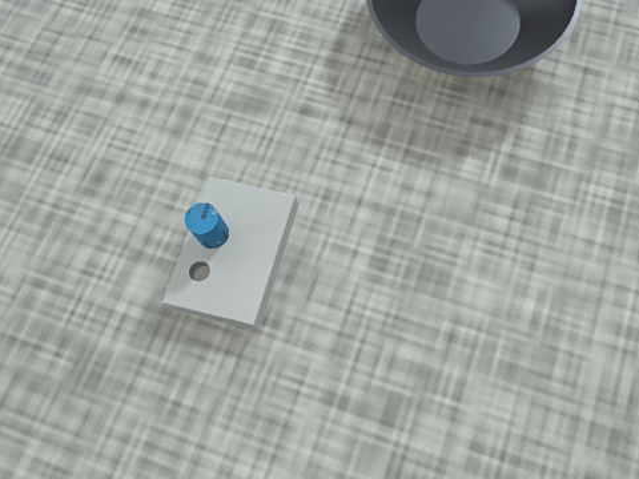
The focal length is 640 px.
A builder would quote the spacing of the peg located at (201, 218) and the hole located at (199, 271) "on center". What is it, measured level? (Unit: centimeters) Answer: roughly 2.3 cm
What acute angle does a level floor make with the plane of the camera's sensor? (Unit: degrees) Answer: roughly 21 deg
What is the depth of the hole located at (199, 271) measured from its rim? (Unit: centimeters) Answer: roughly 0.9 cm
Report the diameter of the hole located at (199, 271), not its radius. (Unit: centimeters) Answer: roughly 1.2 cm
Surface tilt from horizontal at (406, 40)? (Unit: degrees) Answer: roughly 48 deg
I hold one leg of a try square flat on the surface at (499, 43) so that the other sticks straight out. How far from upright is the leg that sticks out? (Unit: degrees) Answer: roughly 0 deg
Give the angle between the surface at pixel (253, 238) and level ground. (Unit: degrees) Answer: roughly 0 deg
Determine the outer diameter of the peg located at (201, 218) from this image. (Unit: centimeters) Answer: roughly 1.8 cm
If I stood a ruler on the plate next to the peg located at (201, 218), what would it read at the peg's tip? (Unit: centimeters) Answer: roughly 2.4 cm
